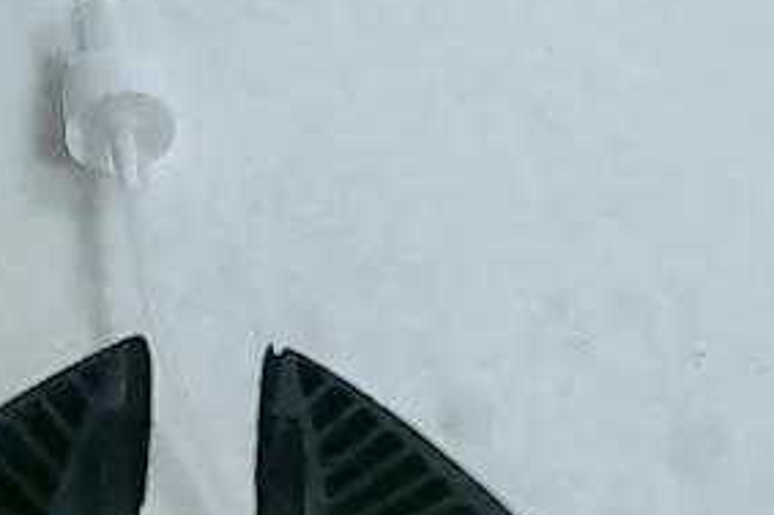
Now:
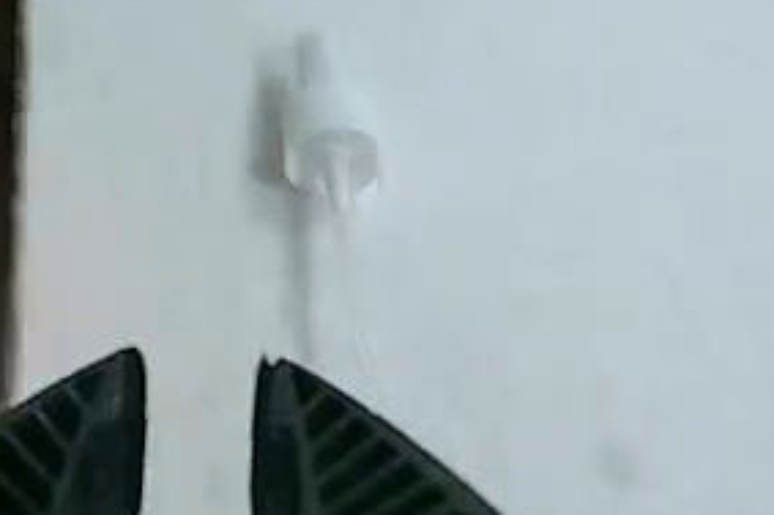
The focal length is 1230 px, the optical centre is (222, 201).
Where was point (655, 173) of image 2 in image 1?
[471, 116]
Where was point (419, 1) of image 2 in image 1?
out of view
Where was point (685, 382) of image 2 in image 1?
[521, 330]
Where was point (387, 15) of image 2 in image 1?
out of view
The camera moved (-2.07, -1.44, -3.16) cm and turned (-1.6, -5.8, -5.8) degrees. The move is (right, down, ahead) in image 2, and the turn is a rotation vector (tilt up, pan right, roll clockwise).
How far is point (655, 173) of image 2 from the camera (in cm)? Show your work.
Same point in image 1: (471, 116)
Lens distortion: small
Without the rotation = (471, 116) rotated by (1.6, 5.8, 5.8) degrees = (614, 112)
Disparity in y = 112 - 173 = -61 px
Pixels from centre = 112 - 201 = -89 px
Depth = (focal length * move down - pixels from centre * move ahead) / disparity = (1230 * (-1.44) - (-89) * (-3.16)) / (-61) = (-1771.2 - 281.24) / (-61) = -2052.44 / (-61) = 33.6 cm
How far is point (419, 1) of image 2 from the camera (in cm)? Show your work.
Same point in image 1: out of view, so can't triangulate
Depth by eye: about 35.8 cm
